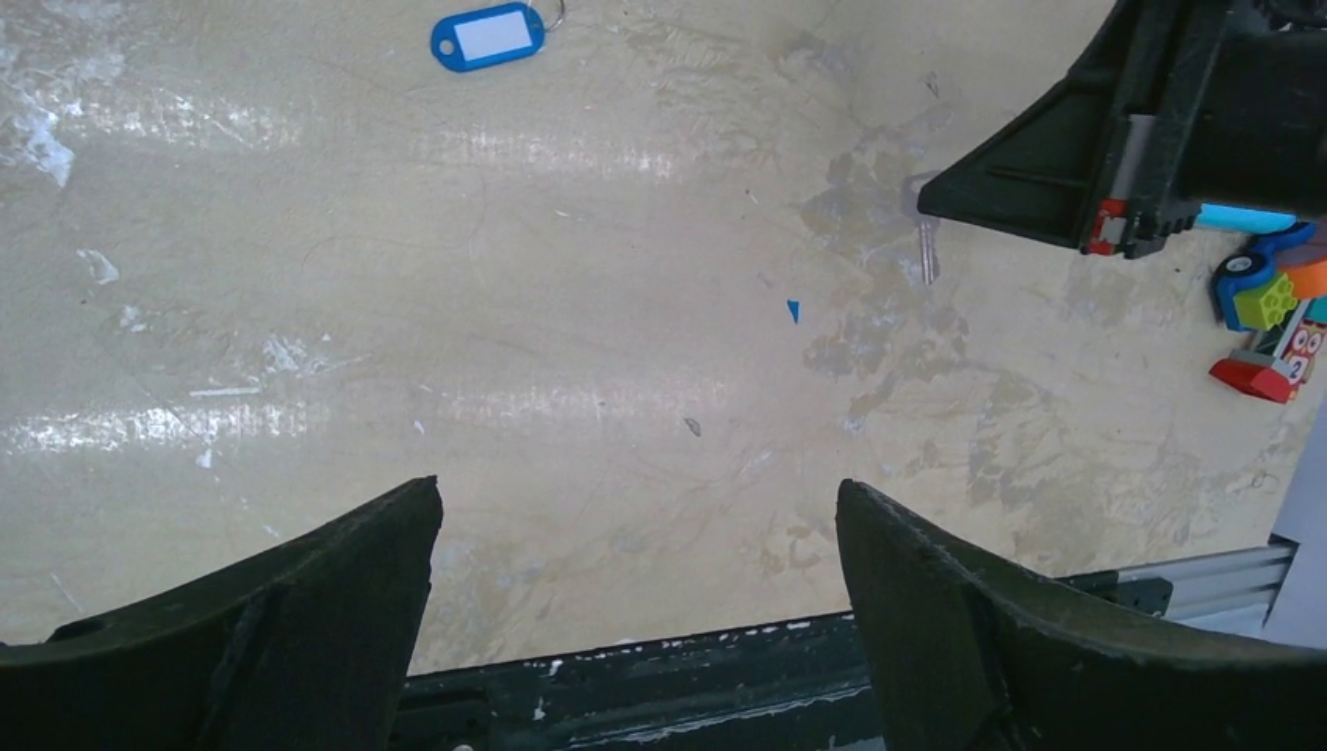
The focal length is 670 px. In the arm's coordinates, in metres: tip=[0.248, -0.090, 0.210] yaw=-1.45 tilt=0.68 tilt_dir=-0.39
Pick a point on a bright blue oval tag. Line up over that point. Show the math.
Bright blue oval tag: at (489, 35)
Spot straight below the gripper: (502, 330)
Gap right in the picture ≈ 0.000 m
Gap up in the picture ≈ 0.131 m
Picture right, in the arm's axes = (cos(yaw), sin(yaw)) = (cos(-1.45), sin(-1.45)) = (0.121, -0.993)
Picture up, in the arm's axes = (-sin(yaw), cos(yaw)) = (0.993, 0.121)
Move = gap right × picture right + gap up × picture up = 0.000 × (0.121, -0.993) + 0.131 × (0.993, 0.121) = (0.130, 0.016) m
Target = tip + move = (0.248, -0.090) + (0.130, 0.016) = (0.378, -0.074) m
Length of the move = √(0.130² + 0.016²) = 0.131 m
Lined up before the move (within 0.02 m)? 0.131 ≥ 0.02, so no
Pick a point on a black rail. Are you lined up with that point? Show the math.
Black rail: at (704, 689)
Spot straight below the gripper: (502, 330)
Gap right in the picture ≈ 0.116 m
Gap up in the picture ≈ -0.247 m
Picture right, in the arm's axes = (cos(yaw), sin(yaw)) = (cos(-1.45), sin(-1.45)) = (0.121, -0.993)
Picture up, in the arm's axes = (-sin(yaw), cos(yaw)) = (0.993, 0.121)
Move = gap right × picture right + gap up × picture up = 0.116 × (0.121, -0.993) + (-0.247) × (0.993, 0.121) = (-0.231, -0.145) m
Target = tip + move = (0.248, -0.090) + (-0.231, -0.145) = (0.017, -0.235) m
Length of the move = √((-0.231)² + (-0.145)²) = 0.273 m
Lined up (within 0.02 m)? 0.273 ≥ 0.02, so no
